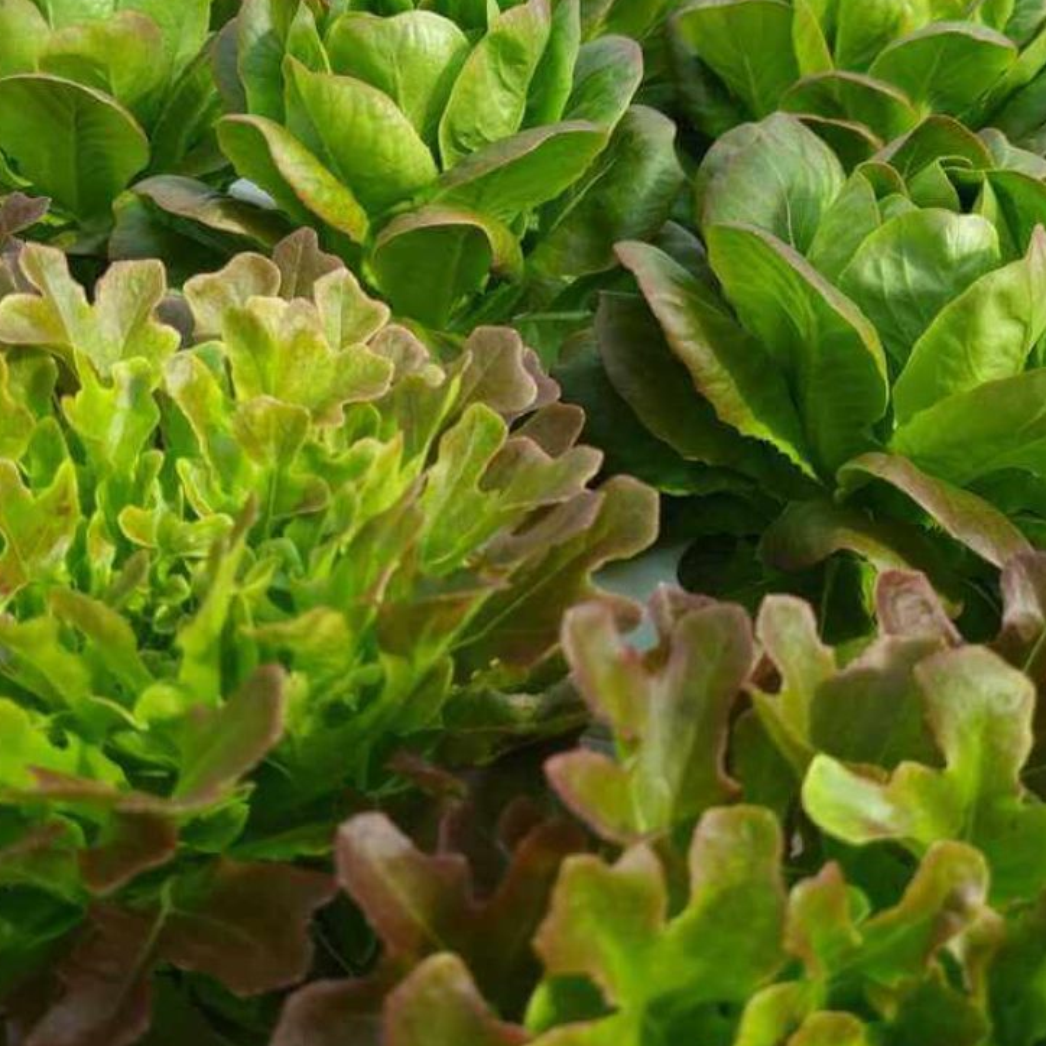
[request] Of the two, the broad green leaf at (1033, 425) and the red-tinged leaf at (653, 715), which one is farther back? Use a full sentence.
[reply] Of the broad green leaf at (1033, 425) and the red-tinged leaf at (653, 715), the one farther from the camera is the broad green leaf.
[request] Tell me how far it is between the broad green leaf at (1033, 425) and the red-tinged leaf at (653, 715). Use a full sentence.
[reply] The broad green leaf at (1033, 425) and the red-tinged leaf at (653, 715) sit about 313 millimeters from each other.
